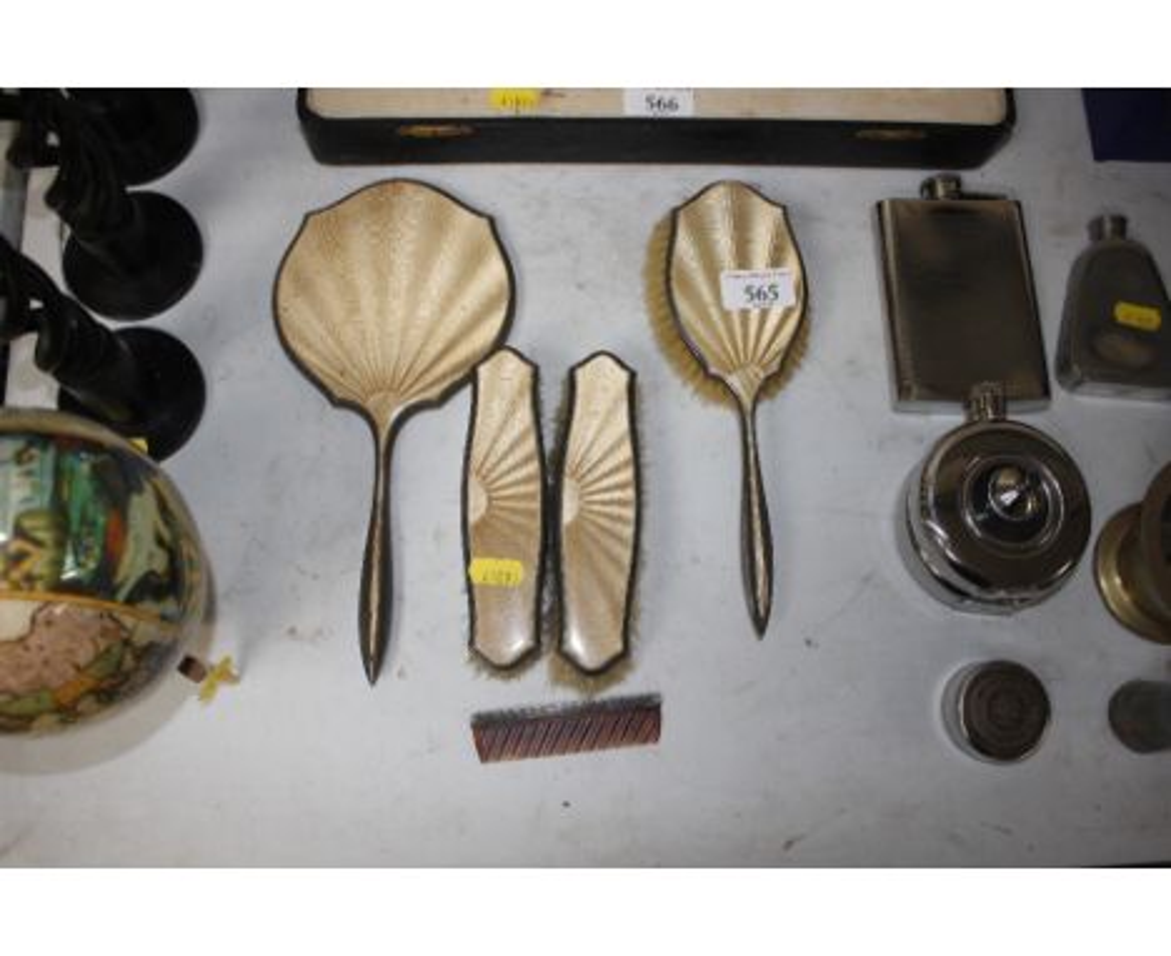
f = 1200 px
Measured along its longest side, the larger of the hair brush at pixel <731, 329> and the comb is the hair brush.
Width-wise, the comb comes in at 2.5 centimetres.
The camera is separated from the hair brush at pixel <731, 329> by 65.9 centimetres.
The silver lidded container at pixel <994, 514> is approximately 9.3 centimetres in width.
